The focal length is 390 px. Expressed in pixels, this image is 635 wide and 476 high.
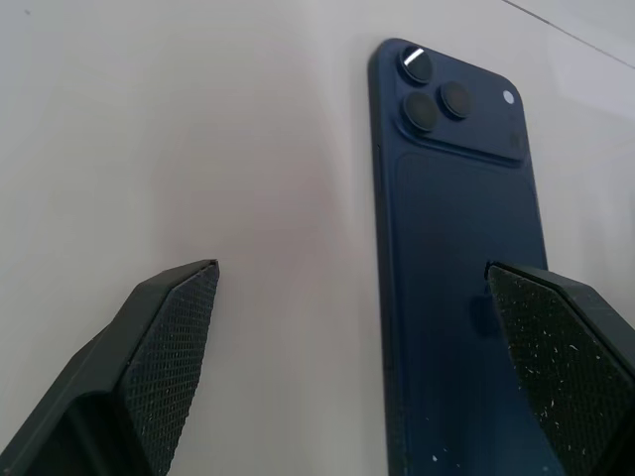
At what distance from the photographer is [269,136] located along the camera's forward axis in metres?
0.121

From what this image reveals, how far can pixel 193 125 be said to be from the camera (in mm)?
111

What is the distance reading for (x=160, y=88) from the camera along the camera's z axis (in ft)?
0.357

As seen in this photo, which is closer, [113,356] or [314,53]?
[113,356]

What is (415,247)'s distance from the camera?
0.417 feet

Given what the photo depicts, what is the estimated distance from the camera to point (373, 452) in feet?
0.365

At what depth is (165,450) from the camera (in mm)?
68

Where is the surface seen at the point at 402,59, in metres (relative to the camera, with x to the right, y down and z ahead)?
(0.030, -0.065, 0.141)

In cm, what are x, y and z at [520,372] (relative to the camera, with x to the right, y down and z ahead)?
(4.4, 2.9, 8.5)

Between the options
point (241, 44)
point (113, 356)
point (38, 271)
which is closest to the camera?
point (113, 356)

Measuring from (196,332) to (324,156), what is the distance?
0.233 feet

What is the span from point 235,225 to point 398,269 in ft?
0.168

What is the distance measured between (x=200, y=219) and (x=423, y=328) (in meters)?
0.073

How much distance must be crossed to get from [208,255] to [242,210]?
0.053ft

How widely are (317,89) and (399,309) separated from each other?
0.257 feet

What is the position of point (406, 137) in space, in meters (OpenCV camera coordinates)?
(0.031, -0.036, 0.137)

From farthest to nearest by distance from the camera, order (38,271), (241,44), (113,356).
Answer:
(241,44) → (38,271) → (113,356)

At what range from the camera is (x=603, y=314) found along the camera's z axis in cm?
6.8

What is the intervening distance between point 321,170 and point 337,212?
1.5cm

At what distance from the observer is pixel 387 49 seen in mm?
142

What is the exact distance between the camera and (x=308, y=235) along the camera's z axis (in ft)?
0.389

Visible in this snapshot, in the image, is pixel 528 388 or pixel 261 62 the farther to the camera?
pixel 261 62

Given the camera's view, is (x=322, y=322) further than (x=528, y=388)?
Yes
